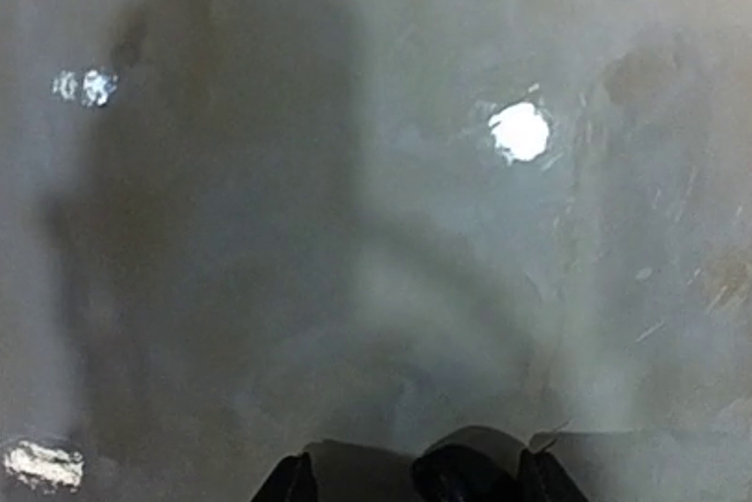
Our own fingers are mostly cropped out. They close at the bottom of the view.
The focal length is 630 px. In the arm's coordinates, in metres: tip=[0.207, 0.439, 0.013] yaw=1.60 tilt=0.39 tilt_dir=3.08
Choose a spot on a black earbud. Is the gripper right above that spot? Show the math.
Black earbud: pixel (469, 495)
Where the gripper would land: (416, 484)
Error right in the picture ≈ 0.009 m
Error up in the picture ≈ 0.000 m
Picture right, in the arm's axes = (cos(yaw), sin(yaw)) = (cos(1.60), sin(1.60)) = (-0.029, 1.000)
Picture up, in the arm's axes = (-sin(yaw), cos(yaw)) = (-1.000, -0.029)
Move = error right × picture right + error up × picture up = 0.009 × (-0.029, 1.000) + 0.000 × (-1.000, -0.029) = (0.000, 0.009) m
Target = tip + move = (0.207, 0.439) + (0.000, 0.009) = (0.207, 0.448) m
Length of the move = √(0.000² + 0.009²) = 0.009 m
Lined up (within 0.02 m)? 0.009 < 0.02, so yes
